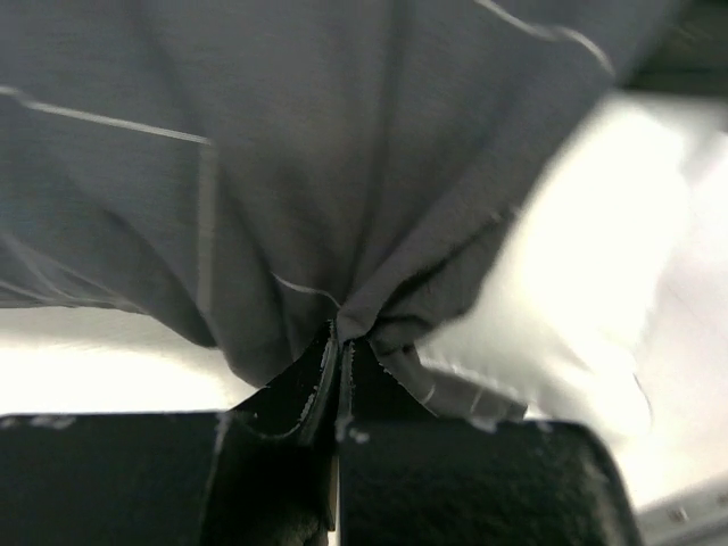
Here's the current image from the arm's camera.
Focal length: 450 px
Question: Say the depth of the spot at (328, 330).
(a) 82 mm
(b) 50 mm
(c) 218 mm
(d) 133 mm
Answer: d

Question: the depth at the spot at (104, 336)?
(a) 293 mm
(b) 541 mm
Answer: a

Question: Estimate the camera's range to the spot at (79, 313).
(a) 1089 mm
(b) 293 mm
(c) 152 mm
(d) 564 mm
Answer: b

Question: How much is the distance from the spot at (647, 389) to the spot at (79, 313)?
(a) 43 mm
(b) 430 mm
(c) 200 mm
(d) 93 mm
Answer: b

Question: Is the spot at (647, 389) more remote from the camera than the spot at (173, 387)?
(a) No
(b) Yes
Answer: b

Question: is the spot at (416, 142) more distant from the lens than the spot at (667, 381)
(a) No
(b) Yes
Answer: a

